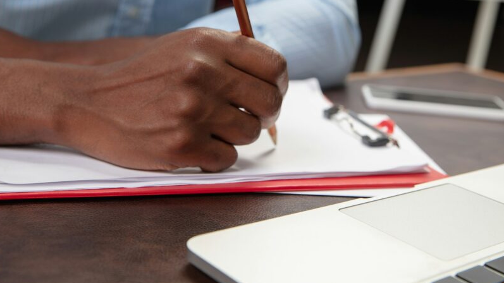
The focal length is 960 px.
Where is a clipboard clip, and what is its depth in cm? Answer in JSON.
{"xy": [361, 125], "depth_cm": 68.7}
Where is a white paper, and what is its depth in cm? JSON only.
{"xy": [252, 163], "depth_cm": 61.3}
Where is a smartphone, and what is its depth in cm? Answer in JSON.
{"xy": [436, 102], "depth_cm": 80.8}
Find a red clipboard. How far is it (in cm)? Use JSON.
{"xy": [177, 189], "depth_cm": 56.5}
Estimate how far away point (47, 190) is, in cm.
55.2
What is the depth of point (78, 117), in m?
0.60
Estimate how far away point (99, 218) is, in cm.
52.9
